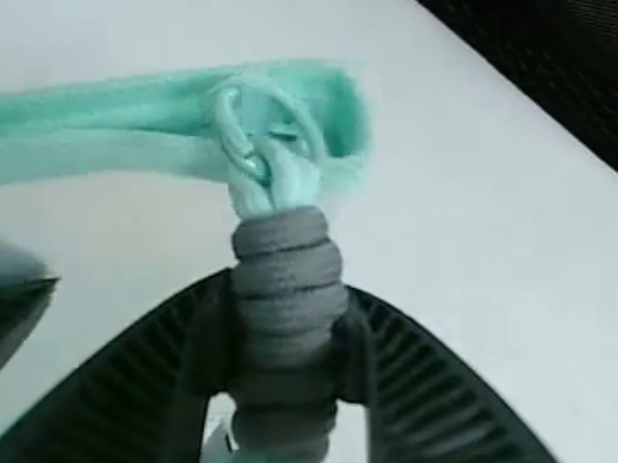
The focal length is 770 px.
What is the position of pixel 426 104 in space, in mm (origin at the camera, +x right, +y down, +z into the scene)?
(73, -78, 470)

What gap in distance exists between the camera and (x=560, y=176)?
0.477 metres

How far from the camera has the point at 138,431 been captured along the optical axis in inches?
3.85

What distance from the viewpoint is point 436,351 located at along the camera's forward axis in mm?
118

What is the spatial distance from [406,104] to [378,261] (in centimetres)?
11.5

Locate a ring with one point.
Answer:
(246, 140)

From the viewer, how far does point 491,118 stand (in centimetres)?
48.1

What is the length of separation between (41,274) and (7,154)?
213 mm

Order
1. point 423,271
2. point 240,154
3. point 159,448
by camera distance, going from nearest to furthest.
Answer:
point 159,448
point 240,154
point 423,271

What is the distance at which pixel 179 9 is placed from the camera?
44.0cm

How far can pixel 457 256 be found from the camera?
42.1cm

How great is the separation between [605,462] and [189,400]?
333 millimetres

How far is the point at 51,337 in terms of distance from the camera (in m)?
0.329

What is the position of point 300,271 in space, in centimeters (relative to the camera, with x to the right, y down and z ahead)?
(-0.1, 0.6, 12.4)

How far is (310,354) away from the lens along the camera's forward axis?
124 millimetres

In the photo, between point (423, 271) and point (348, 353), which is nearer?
point (348, 353)

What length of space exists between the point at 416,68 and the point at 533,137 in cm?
8.7
